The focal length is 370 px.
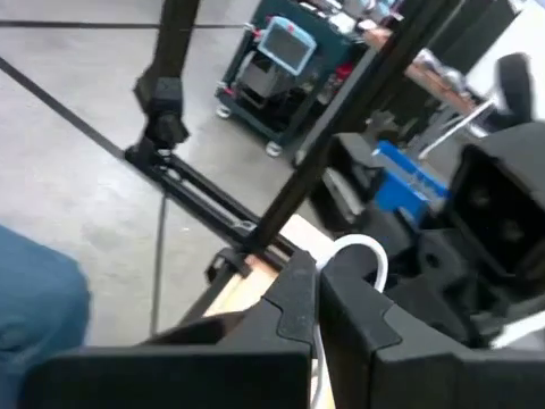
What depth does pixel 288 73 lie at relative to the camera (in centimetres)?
220.0

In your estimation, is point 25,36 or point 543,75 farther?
point 543,75

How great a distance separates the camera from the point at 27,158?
1493 mm

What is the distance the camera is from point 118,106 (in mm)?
2046

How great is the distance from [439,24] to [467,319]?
387 mm

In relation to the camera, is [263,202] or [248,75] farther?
[248,75]

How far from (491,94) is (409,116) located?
4.967ft

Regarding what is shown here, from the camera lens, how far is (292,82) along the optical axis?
244.4cm

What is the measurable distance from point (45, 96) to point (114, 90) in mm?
402

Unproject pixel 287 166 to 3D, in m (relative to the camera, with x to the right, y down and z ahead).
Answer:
(0.107, -0.258, 2.509)

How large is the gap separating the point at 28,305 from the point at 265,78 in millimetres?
2146

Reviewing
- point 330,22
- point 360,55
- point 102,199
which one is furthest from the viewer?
point 360,55

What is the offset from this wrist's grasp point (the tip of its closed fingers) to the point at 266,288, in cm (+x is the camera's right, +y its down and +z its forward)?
(-2.3, 11.6, 48.6)

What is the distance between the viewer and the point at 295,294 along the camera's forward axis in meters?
0.08

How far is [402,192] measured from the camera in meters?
1.86

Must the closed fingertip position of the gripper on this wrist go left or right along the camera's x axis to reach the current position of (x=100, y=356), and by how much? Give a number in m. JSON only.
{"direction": "left", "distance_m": 0.029}

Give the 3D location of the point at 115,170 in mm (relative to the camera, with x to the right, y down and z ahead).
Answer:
(-715, -152, 1687)

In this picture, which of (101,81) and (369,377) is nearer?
(369,377)

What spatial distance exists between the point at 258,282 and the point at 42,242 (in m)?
1.03

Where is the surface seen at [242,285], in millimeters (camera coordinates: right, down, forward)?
(-46, 127, 574)

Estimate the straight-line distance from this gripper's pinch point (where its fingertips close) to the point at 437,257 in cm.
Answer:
7.4

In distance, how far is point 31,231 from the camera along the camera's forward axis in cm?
128.1

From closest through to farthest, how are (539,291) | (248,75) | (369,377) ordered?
(369,377) < (539,291) < (248,75)

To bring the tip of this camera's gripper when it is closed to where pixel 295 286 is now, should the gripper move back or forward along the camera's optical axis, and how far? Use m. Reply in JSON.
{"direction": "back", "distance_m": 0.028}

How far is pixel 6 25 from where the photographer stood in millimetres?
2054

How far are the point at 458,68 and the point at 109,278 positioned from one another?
3739 mm

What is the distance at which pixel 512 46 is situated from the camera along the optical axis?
142.53 inches
